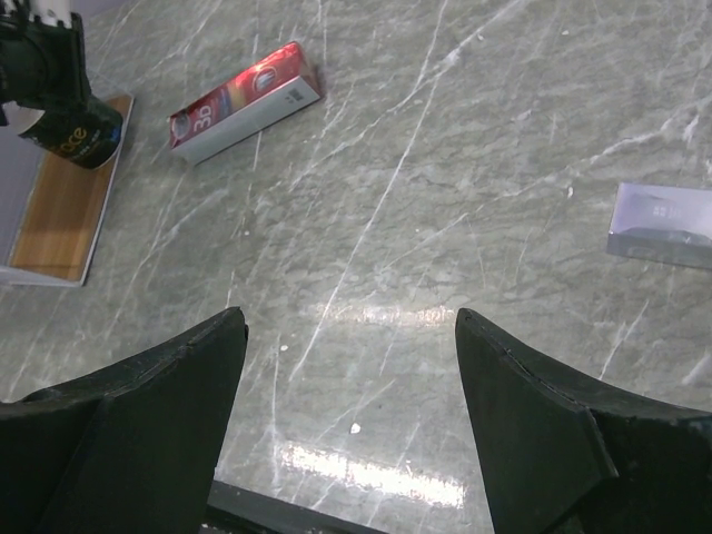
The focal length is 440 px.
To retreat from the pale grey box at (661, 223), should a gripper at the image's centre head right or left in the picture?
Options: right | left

left

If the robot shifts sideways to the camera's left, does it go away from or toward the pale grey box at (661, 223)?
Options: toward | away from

away from

